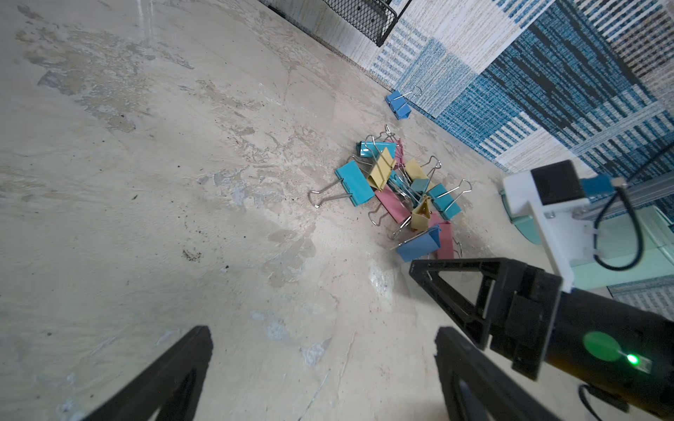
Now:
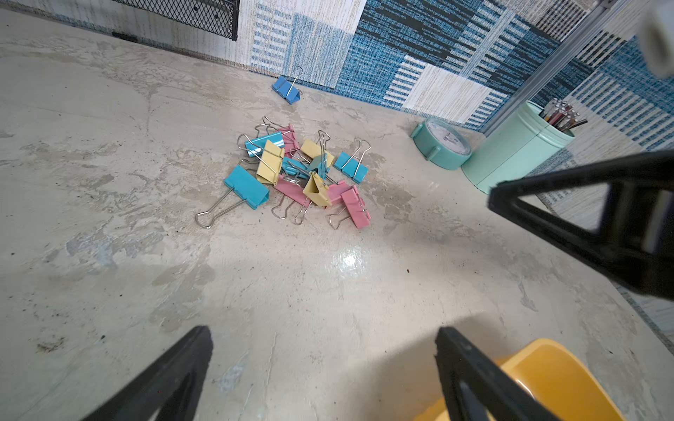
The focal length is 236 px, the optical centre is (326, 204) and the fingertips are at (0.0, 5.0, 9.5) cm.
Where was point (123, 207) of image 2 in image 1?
[257, 161]
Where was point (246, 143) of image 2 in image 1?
[362, 143]
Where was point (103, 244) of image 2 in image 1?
[238, 186]
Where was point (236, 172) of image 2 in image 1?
[349, 166]
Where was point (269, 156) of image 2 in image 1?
[383, 163]
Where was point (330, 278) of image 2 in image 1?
[408, 301]
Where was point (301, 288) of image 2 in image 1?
[382, 299]
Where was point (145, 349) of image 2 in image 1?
[255, 293]
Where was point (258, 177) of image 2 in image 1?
[369, 179]
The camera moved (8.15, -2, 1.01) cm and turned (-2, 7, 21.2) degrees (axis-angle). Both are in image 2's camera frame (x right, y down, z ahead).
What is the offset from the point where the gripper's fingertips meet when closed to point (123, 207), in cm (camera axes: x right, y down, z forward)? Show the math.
In image 1: (257, 161)
Lens distortion: small
Corrected for the turn = (257, 161) rotated by (2, -7, -21.2) degrees = (211, 185)
Parallax in x = 211 - 123 = 88 px
Pixels from centre = 211 - 326 = -115 px
Depth = (focal length · move right - pixels from centre · move ahead) / parallax = (236 · 8.15 - (-115) · 1.01) / 88 = (1923.4 - (-116.15)) / 88 = 2039.55 / 88 = 23.2 cm
Right of the camera = (x - centre x) · depth / focal length = (123 - 326) · 23.2 / 236 = -20.0 cm
Down from the camera = (y - centre y) · depth / focal length = (207 - 204) · 23.2 / 236 = 0.3 cm
Offset = (right, down, depth) - fingertips = (-20.0, 0.3, 23.2) - (0.0, 5.0, 9.5) = (-20.0, -4.7, 13.7) cm
If I closed now, would that point be between the fingertips? no
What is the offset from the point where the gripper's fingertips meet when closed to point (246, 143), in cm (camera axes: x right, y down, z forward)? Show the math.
In image 1: (362, 143)
Lens distortion: small
Corrected for the turn = (362, 143) rotated by (2, -7, -21.2) degrees = (308, 131)
Parallax in x = 308 - 246 = 62 px
Pixels from centre = 308 - 326 = -18 px
Depth = (focal length · move right - pixels from centre · move ahead) / parallax = (236 · 8.15 - (-18) · 1.01) / 62 = (1923.4 - (-18.18)) / 62 = 1941.58 / 62 = 31.3 cm
Right of the camera ≈ -10.5 cm
Down from the camera ≈ -7.5 cm
Offset = (right, down, depth) - fingertips = (-10.5, -7.5, 31.3) - (0.0, 5.0, 9.5) = (-10.5, -12.5, 21.8) cm
If I closed now, would that point be between the fingertips? no
